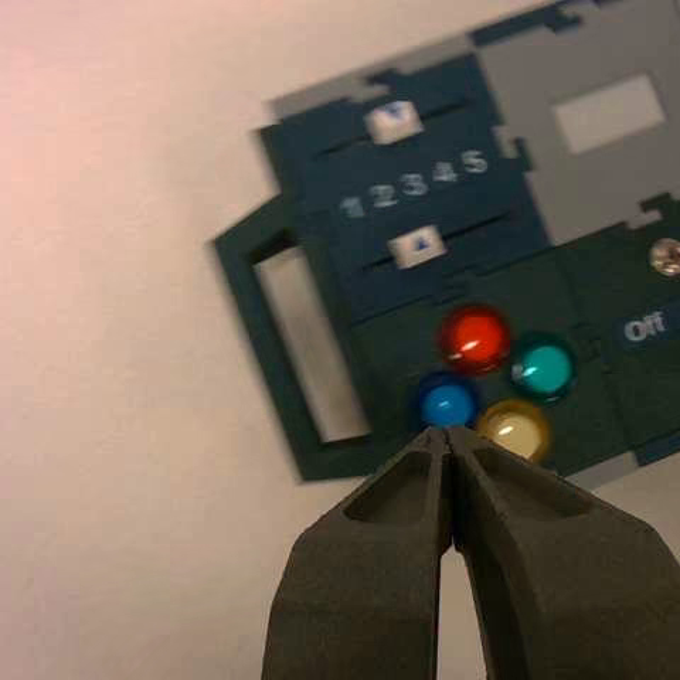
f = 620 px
**Question:** For a two-finger grasp, how wide is the teal button at pixel (540, 369)?
A. 28mm
B. 15mm
**Answer:** A. 28mm

**Question:** Width of the red button at pixel (473, 336) please.
A. 210mm
B. 30mm
C. 110mm
D. 57mm
**Answer:** B. 30mm

**Question:** Give me the depth of the blue button at pixel (446, 404).
A. 136mm
B. 532mm
C. 268mm
**Answer:** C. 268mm

